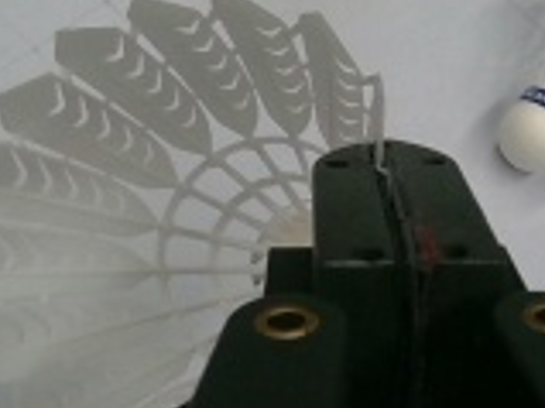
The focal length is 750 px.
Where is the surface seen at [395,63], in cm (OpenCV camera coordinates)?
(4.5, -5.1, 27.2)

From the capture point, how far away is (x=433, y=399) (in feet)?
0.284

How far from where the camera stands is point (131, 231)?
0.171 meters

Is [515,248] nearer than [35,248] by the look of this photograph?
No

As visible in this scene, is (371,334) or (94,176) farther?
(94,176)

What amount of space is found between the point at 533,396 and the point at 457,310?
0.020m

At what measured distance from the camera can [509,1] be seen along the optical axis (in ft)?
0.958

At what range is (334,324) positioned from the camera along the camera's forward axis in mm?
79

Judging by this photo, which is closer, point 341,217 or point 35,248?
point 341,217

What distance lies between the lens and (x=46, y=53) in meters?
0.252

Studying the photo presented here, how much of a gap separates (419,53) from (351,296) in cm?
20.4

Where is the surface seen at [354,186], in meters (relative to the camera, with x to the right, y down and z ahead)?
(0.013, -0.002, 0.114)

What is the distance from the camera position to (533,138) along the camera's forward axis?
24.4cm

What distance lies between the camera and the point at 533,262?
0.247 metres

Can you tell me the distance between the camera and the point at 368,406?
0.087 metres

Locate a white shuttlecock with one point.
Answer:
[162, 193]

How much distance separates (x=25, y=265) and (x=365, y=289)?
101 millimetres
